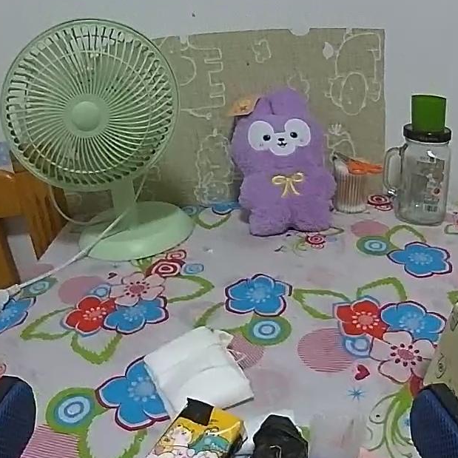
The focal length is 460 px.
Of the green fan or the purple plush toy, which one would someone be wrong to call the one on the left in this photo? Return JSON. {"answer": "the purple plush toy"}
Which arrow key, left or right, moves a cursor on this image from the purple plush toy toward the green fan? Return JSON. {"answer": "left"}
